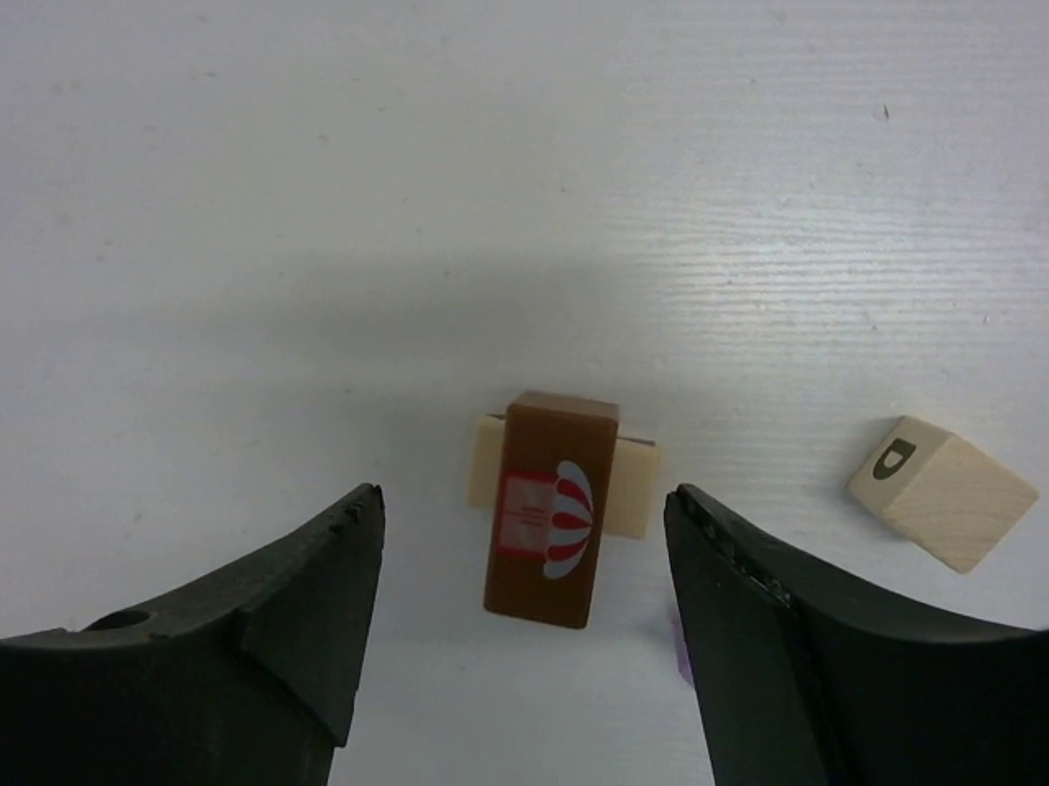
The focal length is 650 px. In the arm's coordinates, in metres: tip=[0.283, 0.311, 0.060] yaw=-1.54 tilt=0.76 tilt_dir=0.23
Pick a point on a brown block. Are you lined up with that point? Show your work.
Brown block: pixel (559, 442)
Where the gripper would land if it went straight down: (542, 474)
Offset right in the image ≈ 0.004 m
Offset up in the image ≈ 0.009 m
Image right, in the arm's axes = (cos(yaw), sin(yaw)) = (cos(-1.54), sin(-1.54)) = (0.031, -1.000)
Image up, in the arm's axes = (-sin(yaw), cos(yaw)) = (1.000, 0.031)
Move = offset right * image right + offset up * image up = 0.004 * (0.031, -1.000) + 0.009 * (1.000, 0.031) = (0.009, -0.004) m
New position = tip + move = (0.283, 0.311) + (0.009, -0.004) = (0.292, 0.307) m
Length of the move = sqrt(0.009^2 + (-0.004)^2) = 0.010 m
Lined up (within 0.02 m)? 0.010 < 0.02, so yes
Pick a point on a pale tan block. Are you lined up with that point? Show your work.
Pale tan block: pixel (930, 483)
Where the gripper would land if it went straight down: (542, 474)
Offset right in the image ≈ 0.104 m
Offset up in the image ≈ -0.004 m
Image right, in the arm's axes = (cos(yaw), sin(yaw)) = (cos(-1.54), sin(-1.54)) = (0.031, -1.000)
Image up, in the arm's axes = (-sin(yaw), cos(yaw)) = (1.000, 0.031)
Move = offset right * image right + offset up * image up = 0.104 * (0.031, -1.000) + (-0.004) * (1.000, 0.031) = (-0.001, -0.104) m
New position = tip + move = (0.283, 0.311) + (-0.001, -0.104) = (0.282, 0.207) m
Length of the move = sqrt((-0.001)^2 + (-0.104)^2) = 0.104 m
Lined up (within 0.02 m)? 0.104 >= 0.02, so no
